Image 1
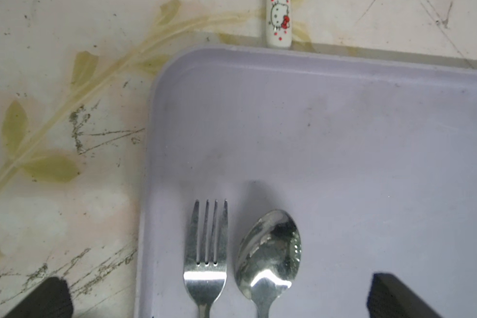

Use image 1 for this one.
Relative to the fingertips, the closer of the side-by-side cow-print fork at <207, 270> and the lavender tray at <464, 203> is the side-by-side cow-print fork.
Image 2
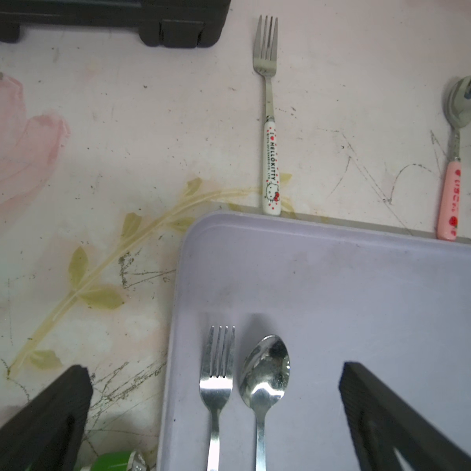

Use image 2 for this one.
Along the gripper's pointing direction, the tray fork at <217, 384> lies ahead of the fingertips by 5.8 centimetres.
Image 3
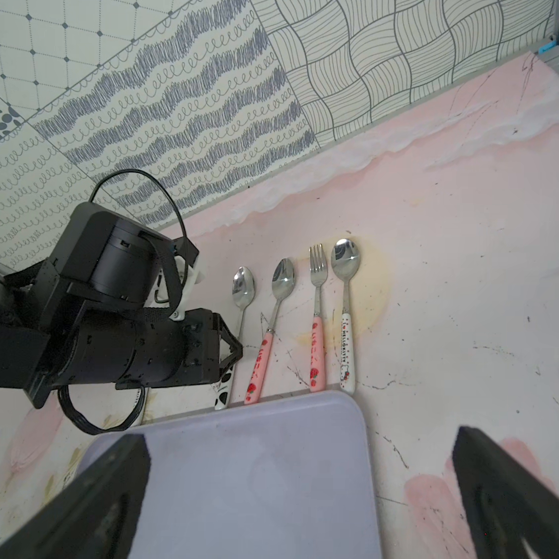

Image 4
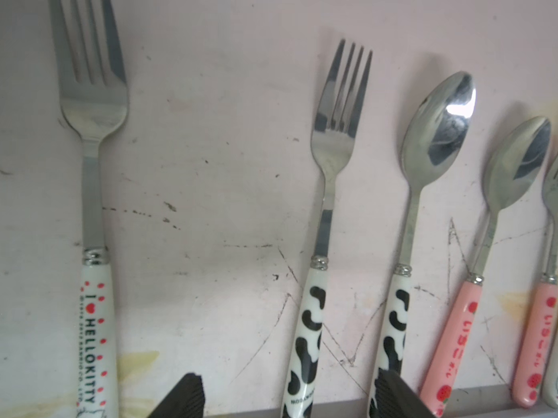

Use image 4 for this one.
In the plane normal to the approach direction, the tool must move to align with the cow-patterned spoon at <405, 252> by 6.6 centimetres to the right and 1.0 centimetres up.
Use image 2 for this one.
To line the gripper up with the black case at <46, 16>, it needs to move 12.1 centimetres to the left.
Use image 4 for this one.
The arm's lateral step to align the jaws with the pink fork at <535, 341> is 16.5 centimetres to the right.
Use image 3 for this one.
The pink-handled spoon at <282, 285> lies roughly 34.1 centimetres from the fingertips.
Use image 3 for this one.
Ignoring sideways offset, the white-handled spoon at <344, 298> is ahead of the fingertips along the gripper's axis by 26.8 centimetres.
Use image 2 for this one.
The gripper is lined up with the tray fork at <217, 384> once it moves 0.1 centimetres to the right and 8.7 centimetres down.
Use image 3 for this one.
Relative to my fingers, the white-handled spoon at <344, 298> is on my right.
